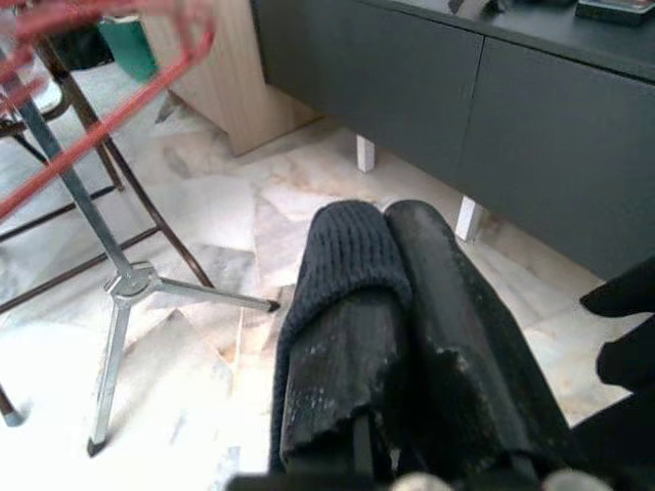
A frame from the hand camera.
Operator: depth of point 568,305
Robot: Roughly 86.7cm from the viewpoint.
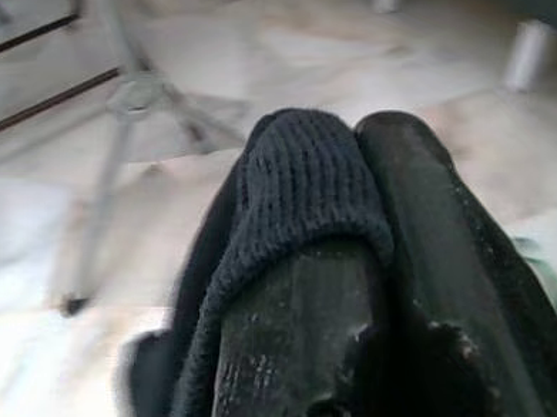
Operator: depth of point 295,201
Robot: Roughly 6.5cm from the viewpoint.
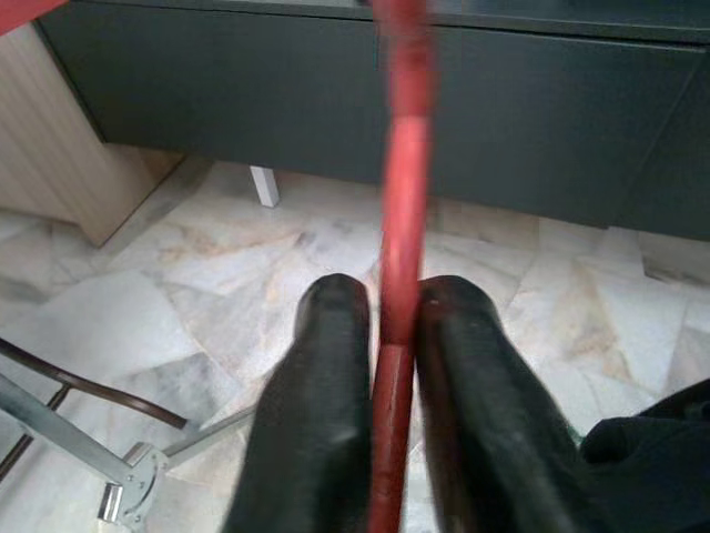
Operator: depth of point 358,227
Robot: Roughly 107.1cm from the viewpoint.
